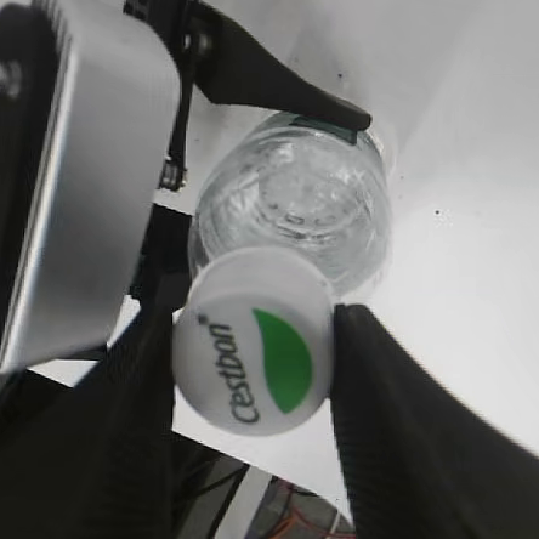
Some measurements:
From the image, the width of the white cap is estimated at 3 centimeters.
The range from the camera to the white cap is 11 centimeters.
